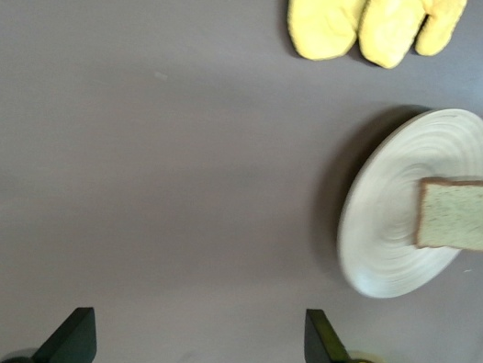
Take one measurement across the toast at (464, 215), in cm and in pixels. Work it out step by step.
Actual size ≈ 10.1 cm
Opposite edges: (463, 249), (467, 181)
Apparent size = √((467 - 463)² + (249 - 181)²) = 68 px
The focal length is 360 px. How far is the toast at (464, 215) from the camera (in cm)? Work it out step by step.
Distance = focal length × actual size / apparent size = 360 × 10.1 / 68 = 53.5 cm
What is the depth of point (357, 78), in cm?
43.4
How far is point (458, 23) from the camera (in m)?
0.466
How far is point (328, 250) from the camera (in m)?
0.527
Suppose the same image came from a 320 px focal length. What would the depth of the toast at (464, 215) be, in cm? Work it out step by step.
Distance = focal length × actual size / apparent size = 320 × 10.1 / 68 = 47.5 cm
